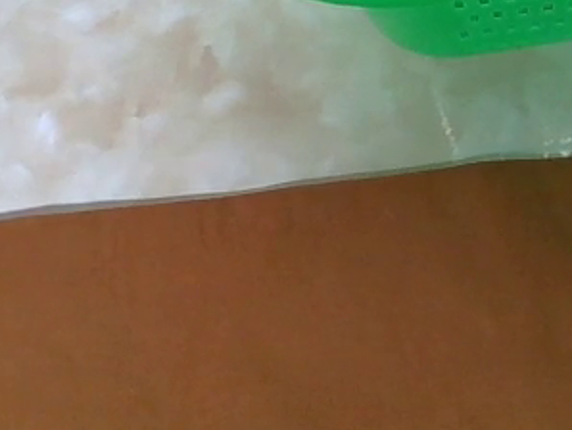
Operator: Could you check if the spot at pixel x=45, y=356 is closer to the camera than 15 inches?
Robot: Yep
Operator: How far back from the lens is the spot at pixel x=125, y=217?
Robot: 11.5 inches
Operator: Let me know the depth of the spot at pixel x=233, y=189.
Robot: 11.1 inches
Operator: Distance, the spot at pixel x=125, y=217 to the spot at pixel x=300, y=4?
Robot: 4.3 inches
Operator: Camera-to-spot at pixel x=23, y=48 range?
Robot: 13.4 inches
